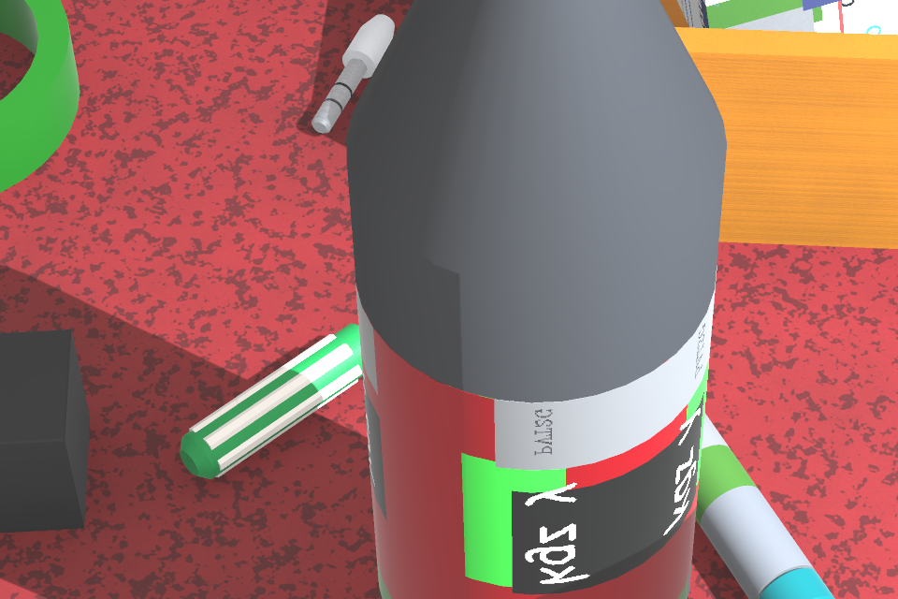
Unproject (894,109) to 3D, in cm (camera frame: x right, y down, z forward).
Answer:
(12.3, -5.2, 68.4)

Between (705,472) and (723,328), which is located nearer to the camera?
(705,472)

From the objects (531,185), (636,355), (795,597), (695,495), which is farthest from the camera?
(795,597)

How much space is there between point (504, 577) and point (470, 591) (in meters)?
0.012

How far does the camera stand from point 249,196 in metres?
0.746

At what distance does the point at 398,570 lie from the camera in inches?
22.48

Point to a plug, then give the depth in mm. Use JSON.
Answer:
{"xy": [355, 68], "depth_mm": 769}

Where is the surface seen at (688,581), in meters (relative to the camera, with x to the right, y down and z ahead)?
(0.057, 0.067, 0.593)

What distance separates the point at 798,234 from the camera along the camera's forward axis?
724mm

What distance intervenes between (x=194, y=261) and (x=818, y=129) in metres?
0.185

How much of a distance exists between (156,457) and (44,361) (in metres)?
0.046

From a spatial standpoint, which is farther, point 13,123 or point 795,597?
point 13,123

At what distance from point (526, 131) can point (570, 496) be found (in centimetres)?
9.7

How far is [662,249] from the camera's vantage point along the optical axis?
47.6cm

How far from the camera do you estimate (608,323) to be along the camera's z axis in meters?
0.483

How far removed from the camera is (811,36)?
67.7 centimetres

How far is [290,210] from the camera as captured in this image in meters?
0.742

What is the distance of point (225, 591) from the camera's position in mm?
651
